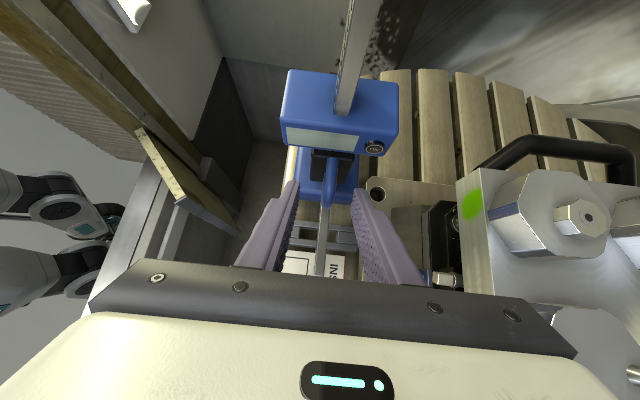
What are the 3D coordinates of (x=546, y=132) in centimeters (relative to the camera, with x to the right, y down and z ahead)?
(35.1, -10.5, 36.6)

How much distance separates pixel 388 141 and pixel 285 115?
0.081 m

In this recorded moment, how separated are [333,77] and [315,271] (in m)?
0.166

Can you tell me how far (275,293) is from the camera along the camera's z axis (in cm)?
6.9

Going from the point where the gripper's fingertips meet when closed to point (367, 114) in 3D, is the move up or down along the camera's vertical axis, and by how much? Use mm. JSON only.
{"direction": "up", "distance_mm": 61}

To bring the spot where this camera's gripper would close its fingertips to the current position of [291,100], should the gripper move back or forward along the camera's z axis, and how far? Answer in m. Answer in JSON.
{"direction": "back", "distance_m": 0.032}

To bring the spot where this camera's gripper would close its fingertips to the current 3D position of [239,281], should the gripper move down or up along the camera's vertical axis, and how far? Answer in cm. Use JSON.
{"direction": "down", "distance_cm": 2.7}

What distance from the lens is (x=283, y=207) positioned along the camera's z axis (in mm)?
147

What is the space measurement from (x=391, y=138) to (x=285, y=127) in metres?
0.081

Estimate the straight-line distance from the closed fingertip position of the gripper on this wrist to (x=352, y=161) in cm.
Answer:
4.0

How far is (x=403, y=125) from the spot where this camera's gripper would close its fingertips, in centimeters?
21.7

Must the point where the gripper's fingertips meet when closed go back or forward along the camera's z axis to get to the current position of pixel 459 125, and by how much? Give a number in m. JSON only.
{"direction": "forward", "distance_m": 0.155}

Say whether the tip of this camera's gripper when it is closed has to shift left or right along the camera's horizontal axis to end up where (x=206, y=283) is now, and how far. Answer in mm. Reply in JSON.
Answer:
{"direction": "left", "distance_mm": 38}

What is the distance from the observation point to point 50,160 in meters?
1.184

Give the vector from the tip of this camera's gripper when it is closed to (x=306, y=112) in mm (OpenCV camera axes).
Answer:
(-15, -62, -34)

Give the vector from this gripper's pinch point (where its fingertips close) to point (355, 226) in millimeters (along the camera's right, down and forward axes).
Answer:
(21, 22, -31)

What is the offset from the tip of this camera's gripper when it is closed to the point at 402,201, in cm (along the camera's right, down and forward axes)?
(9.7, 0.4, 8.5)

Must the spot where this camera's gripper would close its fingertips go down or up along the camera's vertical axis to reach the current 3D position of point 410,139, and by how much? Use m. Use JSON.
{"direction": "up", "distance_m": 0.086}

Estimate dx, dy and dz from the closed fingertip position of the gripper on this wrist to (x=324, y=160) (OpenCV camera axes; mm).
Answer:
(-1, -33, 5)

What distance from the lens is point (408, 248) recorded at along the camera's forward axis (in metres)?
0.256
